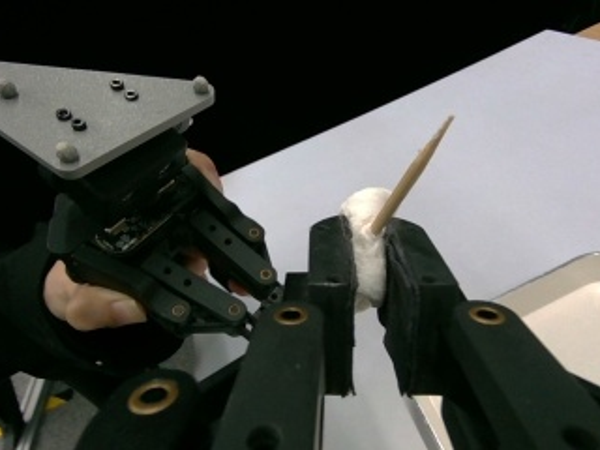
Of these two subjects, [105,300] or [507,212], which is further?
[507,212]

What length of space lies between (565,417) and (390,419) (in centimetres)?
19.0

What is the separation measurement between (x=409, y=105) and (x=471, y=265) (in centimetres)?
26.8

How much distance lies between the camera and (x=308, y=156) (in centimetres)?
47.0

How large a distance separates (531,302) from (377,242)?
0.17 m

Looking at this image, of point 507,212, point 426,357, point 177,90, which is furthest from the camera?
point 507,212

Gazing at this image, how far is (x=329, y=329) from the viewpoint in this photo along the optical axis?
0.08m

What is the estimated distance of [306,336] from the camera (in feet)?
0.21

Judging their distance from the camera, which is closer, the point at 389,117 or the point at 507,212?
the point at 507,212

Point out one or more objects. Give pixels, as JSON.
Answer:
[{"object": "wad", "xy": [362, 246]}]

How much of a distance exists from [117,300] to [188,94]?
0.10 metres

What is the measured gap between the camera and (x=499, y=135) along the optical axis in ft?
1.21

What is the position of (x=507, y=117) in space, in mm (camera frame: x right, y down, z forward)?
(204, -106, 387)

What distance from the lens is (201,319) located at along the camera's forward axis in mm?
180

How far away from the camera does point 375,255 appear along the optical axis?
101 mm

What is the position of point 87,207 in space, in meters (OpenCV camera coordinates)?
(-0.088, -0.007, 0.175)

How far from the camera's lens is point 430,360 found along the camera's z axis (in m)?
0.08

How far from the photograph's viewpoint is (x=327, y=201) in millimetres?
391
